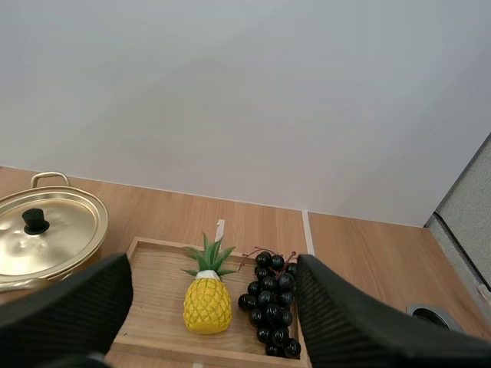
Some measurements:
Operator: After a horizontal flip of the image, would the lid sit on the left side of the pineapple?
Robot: No
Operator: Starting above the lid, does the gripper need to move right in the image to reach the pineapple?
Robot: Yes
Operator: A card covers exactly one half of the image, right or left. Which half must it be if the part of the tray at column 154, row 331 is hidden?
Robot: Left
